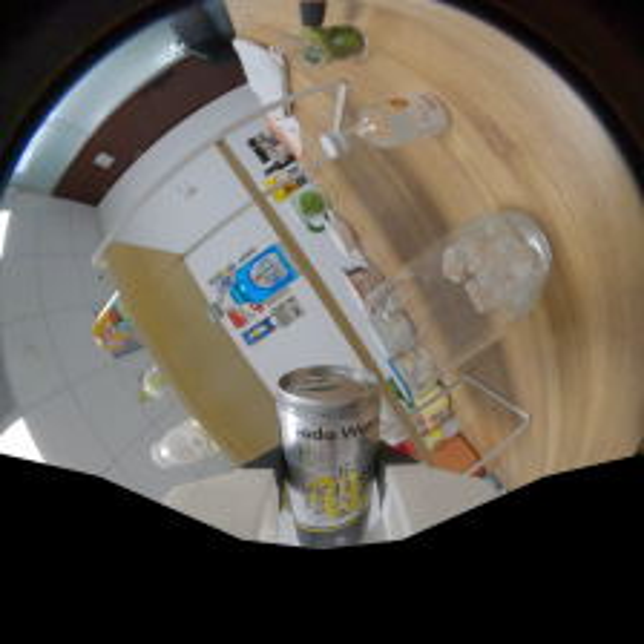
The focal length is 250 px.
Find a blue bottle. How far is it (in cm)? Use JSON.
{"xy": [271, 268], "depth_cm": 21.2}
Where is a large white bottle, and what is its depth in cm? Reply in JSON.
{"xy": [398, 122], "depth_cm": 11.5}
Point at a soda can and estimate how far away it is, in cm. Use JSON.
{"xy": [329, 418], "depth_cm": 9.5}
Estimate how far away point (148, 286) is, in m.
0.243
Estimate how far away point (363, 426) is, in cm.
10.0
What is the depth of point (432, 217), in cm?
24.5
